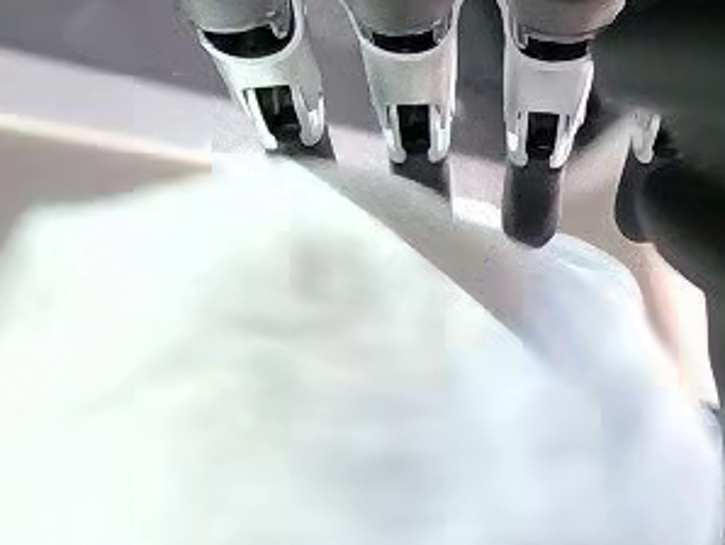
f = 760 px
depth of pixel x=723, y=273	6.7 cm
pixel x=336, y=178 depth value	16.0 cm
d_depth(pixel x=524, y=154, pixel x=670, y=91)	9.0 cm
pixel x=607, y=76 camera depth	7.5 cm
